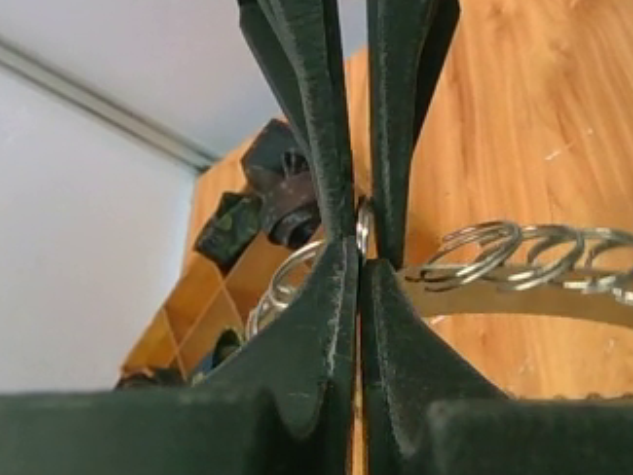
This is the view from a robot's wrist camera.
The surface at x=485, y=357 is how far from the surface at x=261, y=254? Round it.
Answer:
29 cm.
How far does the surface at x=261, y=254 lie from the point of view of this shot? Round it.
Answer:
75 cm.
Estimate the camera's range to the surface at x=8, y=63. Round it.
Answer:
93 cm.
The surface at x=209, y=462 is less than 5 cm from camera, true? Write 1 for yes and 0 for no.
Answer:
1
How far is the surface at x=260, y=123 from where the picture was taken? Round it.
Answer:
103 cm.
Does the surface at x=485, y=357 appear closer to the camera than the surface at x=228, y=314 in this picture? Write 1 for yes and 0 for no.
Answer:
1
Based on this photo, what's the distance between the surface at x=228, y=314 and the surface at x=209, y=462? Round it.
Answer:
72 cm.
